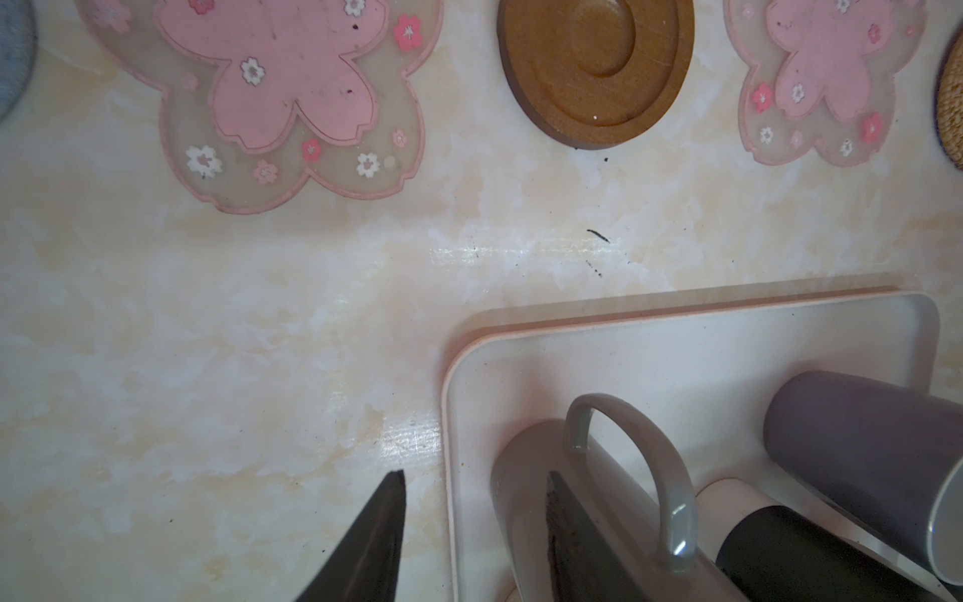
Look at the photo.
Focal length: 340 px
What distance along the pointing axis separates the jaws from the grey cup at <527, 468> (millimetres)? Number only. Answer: 63
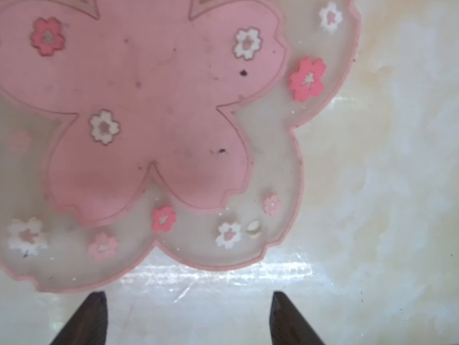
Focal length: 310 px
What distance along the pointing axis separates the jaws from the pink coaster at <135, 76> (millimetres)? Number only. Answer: 39
